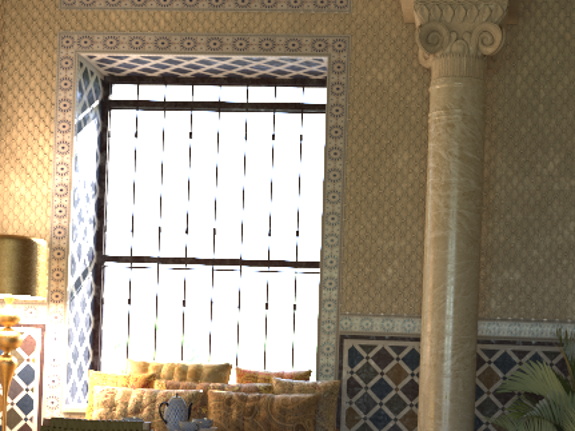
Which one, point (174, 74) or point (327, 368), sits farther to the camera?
point (174, 74)

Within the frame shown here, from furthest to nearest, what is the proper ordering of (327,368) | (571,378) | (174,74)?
(174,74), (327,368), (571,378)

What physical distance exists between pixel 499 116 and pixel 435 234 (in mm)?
1755

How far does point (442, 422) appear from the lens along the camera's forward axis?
11.6 m

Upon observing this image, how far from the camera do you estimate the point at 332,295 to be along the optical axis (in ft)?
42.1

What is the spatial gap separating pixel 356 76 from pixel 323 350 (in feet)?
9.86

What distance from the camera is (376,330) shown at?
12.7m

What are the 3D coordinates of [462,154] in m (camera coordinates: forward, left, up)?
(11.93, -1.76, 0.61)

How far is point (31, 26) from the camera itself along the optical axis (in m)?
13.8

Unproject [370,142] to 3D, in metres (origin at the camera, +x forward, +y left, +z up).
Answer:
(13.02, -0.91, 0.79)

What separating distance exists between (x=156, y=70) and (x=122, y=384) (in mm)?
3838

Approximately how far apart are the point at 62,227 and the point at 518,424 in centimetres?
558

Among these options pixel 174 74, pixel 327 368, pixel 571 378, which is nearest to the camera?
pixel 571 378

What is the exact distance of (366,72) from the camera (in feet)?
43.1

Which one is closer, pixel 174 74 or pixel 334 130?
pixel 334 130

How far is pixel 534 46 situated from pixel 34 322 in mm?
6264

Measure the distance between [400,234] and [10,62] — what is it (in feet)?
15.8

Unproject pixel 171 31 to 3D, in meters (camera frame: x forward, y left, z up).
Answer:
(13.52, 1.27, 2.01)

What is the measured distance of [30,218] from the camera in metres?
13.5

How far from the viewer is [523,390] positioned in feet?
37.5

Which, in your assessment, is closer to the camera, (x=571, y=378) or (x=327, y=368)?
(x=571, y=378)

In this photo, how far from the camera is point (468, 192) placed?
39.0 ft

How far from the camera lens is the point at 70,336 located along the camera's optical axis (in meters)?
13.4
